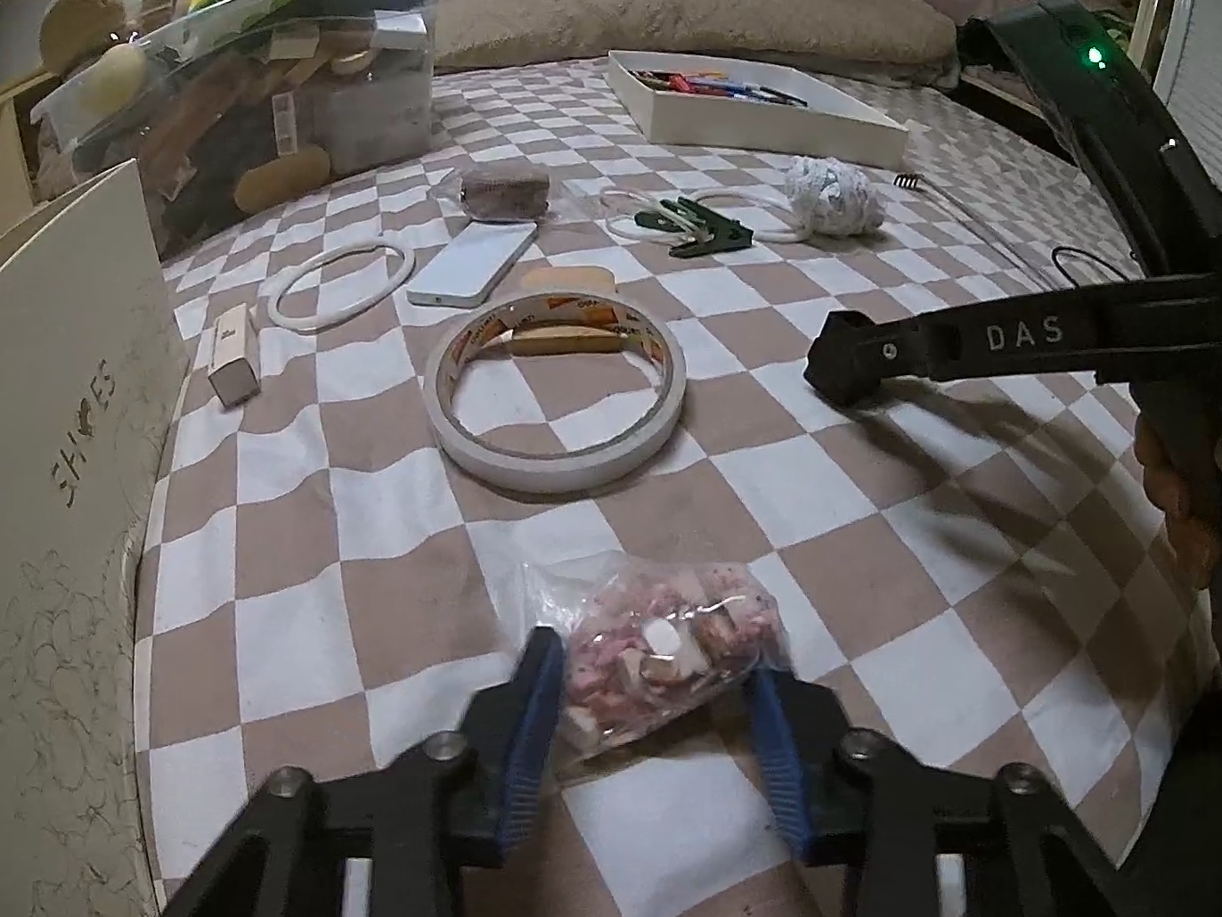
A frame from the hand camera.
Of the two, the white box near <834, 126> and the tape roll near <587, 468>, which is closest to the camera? The tape roll
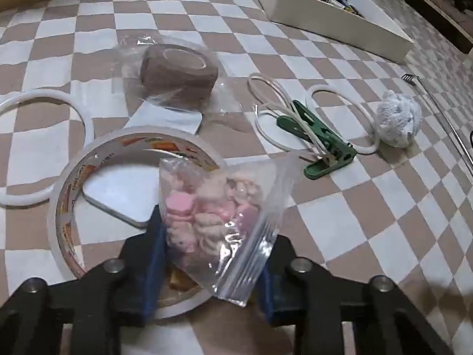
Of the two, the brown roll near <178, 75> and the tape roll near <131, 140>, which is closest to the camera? The tape roll
